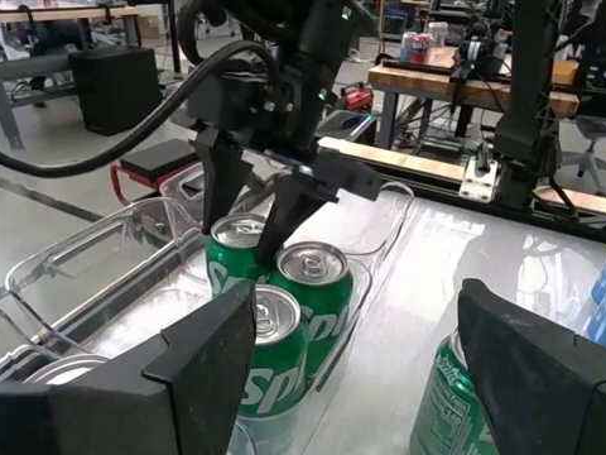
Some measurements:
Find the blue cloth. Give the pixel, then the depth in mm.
not in frame
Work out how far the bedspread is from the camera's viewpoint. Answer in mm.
can't see any bedspread
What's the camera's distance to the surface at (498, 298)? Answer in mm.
91 millimetres
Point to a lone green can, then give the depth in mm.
(452, 398), 241 millimetres
